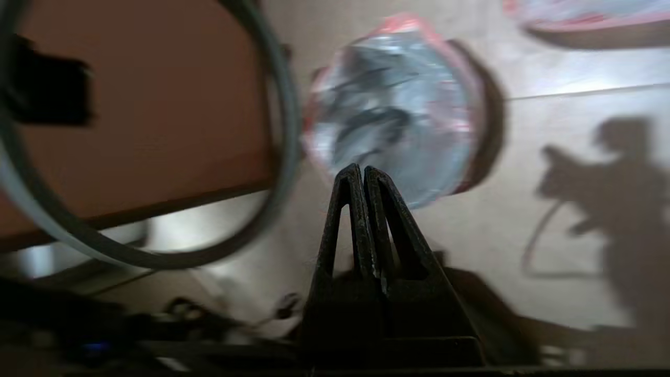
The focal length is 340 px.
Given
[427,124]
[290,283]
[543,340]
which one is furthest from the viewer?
[290,283]

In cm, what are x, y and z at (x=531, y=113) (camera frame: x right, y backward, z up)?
(35.8, -61.7, 14.3)

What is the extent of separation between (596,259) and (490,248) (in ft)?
0.579

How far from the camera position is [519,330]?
0.691m

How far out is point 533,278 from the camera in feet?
2.173

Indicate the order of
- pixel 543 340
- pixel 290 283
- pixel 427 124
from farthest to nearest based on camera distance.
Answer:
pixel 290 283 → pixel 543 340 → pixel 427 124

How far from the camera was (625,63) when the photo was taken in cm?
53.3

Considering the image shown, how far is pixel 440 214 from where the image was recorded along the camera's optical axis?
750 millimetres

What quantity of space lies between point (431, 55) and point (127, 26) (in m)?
0.666

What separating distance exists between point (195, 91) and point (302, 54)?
11.61 inches

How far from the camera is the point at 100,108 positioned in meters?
0.695

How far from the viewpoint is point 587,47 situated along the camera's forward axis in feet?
1.825

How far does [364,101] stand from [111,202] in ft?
1.883

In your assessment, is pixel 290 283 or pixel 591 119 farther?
pixel 290 283

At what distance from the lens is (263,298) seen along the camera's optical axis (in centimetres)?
110.1

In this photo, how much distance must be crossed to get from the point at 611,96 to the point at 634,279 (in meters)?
0.313

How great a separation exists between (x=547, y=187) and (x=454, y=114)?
29.7 centimetres

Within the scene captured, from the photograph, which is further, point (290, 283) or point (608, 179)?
point (290, 283)

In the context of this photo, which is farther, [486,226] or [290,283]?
[290,283]

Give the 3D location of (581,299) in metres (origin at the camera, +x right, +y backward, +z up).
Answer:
(0.453, -0.620, -0.200)

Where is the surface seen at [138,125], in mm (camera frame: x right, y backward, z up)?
(-449, -760, 149)

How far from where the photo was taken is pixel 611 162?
0.564 metres

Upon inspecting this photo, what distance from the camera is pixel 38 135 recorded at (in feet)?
2.012
